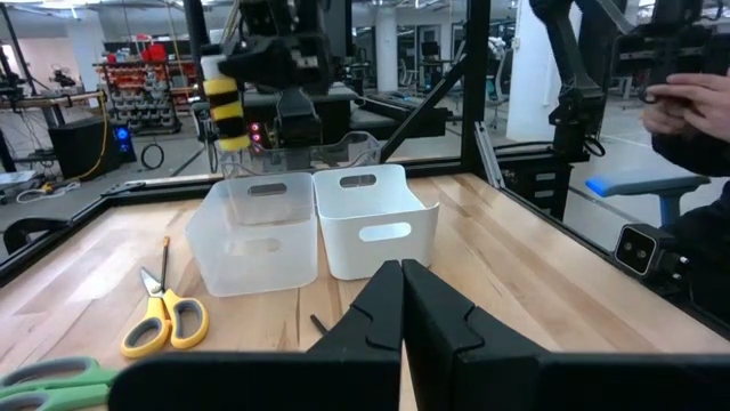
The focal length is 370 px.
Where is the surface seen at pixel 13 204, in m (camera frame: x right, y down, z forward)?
(-3.396, -0.044, 3.499)

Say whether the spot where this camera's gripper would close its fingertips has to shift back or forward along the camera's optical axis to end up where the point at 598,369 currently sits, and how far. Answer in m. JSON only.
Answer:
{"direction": "back", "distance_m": 0.074}

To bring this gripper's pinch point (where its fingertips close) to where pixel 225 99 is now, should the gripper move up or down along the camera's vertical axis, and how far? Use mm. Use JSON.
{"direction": "up", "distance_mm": 137}

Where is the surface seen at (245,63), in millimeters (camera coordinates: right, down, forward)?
(-134, -160, 403)

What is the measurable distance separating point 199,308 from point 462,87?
2.083 feet

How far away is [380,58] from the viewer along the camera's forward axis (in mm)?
4407

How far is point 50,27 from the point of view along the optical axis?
4279 mm

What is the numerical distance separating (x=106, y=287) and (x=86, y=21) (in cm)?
551.7

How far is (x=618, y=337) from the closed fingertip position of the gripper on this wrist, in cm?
31.3

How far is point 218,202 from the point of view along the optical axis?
0.470 m

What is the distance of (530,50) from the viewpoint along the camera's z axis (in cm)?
397.3

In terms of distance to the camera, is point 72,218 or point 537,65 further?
point 537,65

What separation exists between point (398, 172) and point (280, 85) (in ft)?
0.721

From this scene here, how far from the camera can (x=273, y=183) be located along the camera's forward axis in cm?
56.1

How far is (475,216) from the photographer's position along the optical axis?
581mm

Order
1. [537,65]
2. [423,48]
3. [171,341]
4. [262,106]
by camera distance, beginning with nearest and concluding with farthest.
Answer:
[171,341] → [262,106] → [537,65] → [423,48]

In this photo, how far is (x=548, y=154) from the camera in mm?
823

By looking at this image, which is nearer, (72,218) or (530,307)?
(530,307)

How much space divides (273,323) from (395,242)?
15.3 cm

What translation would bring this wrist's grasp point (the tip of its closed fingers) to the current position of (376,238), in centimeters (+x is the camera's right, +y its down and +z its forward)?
(-0.1, 1.3, 30.8)

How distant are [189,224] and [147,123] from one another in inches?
216.86

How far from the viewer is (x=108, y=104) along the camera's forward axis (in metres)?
4.631

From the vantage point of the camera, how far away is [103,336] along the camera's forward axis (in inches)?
14.17

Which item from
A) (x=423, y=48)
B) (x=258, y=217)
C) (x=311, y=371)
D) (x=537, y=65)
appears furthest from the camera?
(x=423, y=48)

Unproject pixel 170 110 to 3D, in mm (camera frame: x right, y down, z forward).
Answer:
(-2645, -1326, 4904)

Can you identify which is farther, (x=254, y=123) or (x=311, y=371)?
(x=254, y=123)

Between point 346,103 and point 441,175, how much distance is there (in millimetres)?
422
